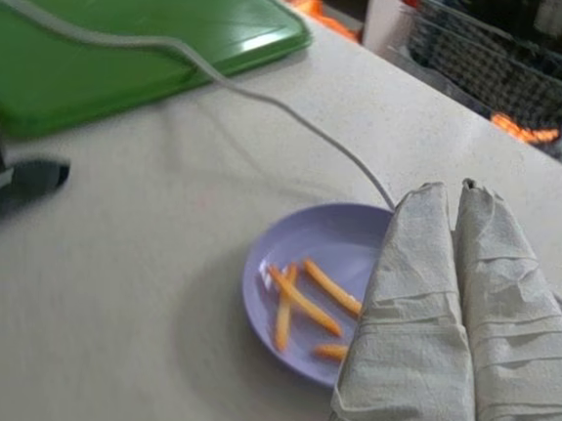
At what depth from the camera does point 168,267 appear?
55.6cm

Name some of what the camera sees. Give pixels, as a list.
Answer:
- wire basket [533,71]
- grey cable [129,41]

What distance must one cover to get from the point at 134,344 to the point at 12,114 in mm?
272

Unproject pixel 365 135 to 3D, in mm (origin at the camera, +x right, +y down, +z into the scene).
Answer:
(96, -84, 711)

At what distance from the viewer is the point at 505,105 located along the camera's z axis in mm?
1218

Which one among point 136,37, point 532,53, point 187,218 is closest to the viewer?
point 187,218

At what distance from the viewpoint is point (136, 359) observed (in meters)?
0.492

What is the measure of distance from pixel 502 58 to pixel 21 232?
0.908 m

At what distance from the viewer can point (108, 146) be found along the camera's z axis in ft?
2.144

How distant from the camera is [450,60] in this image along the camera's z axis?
4.146ft

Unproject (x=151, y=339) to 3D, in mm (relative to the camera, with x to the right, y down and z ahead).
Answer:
(-98, 101, 506)

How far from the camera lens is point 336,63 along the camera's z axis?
0.800 meters

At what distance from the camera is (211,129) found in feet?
2.249

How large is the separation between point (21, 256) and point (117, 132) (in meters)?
0.172

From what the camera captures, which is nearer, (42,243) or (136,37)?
(42,243)

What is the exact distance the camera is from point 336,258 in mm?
578

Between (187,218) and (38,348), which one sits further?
(187,218)

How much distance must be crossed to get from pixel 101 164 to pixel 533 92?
2.750 feet
